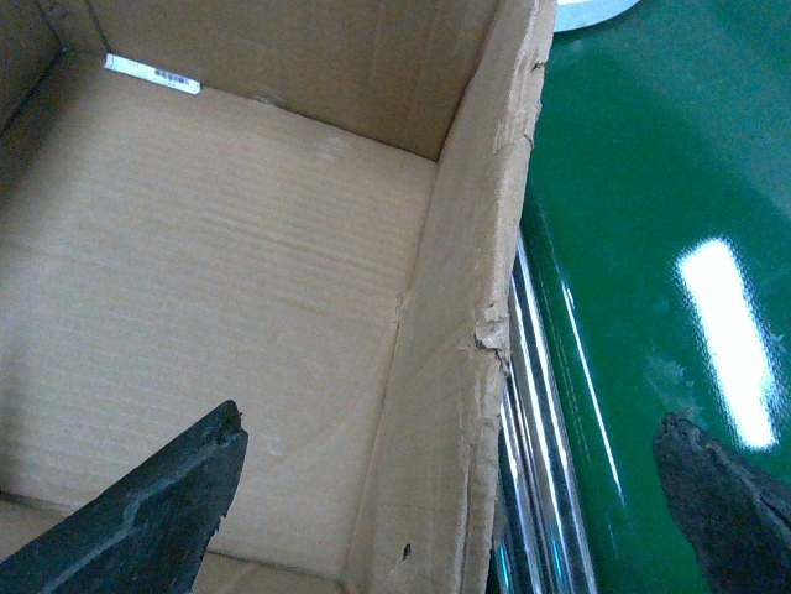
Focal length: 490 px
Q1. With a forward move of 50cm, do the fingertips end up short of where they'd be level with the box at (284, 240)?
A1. No.

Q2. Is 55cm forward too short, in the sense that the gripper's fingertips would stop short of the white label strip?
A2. No.

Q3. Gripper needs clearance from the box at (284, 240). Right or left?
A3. Right.

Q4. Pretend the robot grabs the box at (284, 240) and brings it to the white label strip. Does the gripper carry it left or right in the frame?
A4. Left.

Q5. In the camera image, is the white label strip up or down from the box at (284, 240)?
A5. Up.

